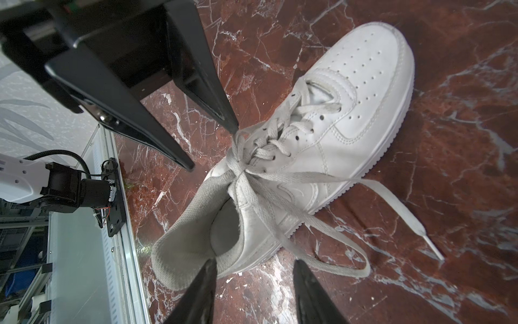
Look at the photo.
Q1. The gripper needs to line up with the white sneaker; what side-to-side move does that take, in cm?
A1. right: 4.5 cm

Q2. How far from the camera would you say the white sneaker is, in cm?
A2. 14.9 cm

